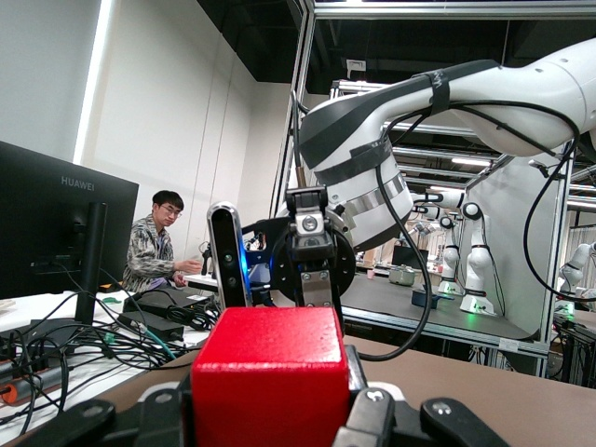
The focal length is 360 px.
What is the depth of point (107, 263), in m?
1.054
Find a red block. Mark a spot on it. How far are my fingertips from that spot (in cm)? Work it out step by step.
Where the fingertips would meet: pixel (278, 363), depth ≈ 16.4 cm
Red block: pixel (271, 377), depth ≈ 10.7 cm
Ahead = object depth - fingertip depth = 10.7 - 16.4 = -5.7 cm
Right of the fingertips ≈ 0.2 cm
Down from the fingertips ≈ -1.8 cm
Distance = sqrt(ahead^2 + right^2 + down^2) = sqrt((-5.7)^2 + 0.2^2 + (-1.8)^2) = 6.0 cm
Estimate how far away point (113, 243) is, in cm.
107.0
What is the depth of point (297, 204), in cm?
32.2
